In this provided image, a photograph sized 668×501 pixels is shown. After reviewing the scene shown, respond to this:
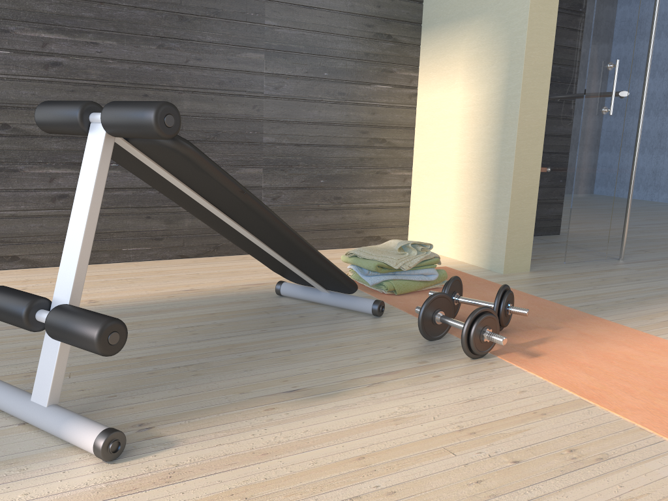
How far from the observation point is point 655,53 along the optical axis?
767cm

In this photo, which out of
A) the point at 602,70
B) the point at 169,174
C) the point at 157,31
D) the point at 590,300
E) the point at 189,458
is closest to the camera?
the point at 189,458

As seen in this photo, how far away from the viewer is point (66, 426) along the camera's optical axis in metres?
1.25

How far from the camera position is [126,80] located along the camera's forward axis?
9.36ft

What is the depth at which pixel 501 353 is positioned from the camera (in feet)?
6.32

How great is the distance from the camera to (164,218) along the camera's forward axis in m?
3.07

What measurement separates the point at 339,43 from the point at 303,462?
2684mm

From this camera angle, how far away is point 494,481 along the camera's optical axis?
120 centimetres

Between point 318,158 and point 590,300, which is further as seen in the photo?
point 318,158

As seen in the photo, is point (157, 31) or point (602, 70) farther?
point (602, 70)

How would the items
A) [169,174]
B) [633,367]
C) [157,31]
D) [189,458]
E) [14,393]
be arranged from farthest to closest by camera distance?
[157,31] > [633,367] > [169,174] > [14,393] > [189,458]

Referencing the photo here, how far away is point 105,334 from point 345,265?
205 cm

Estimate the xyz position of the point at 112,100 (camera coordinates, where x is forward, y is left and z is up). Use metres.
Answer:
(2.84, 1.09, 0.74)

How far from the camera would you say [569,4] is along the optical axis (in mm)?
3858

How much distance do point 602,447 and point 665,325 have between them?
119cm

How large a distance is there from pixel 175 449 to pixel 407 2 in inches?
121

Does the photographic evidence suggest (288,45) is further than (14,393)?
Yes

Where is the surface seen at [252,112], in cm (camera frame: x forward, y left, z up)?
(319, 45, 76)

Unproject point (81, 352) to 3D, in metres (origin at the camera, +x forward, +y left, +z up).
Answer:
(1.79, 0.78, -0.32)

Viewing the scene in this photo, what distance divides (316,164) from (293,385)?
6.62ft

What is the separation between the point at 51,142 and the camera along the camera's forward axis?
9.03 ft

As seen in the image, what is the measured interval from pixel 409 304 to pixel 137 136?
4.83 feet

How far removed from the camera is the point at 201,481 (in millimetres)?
1160
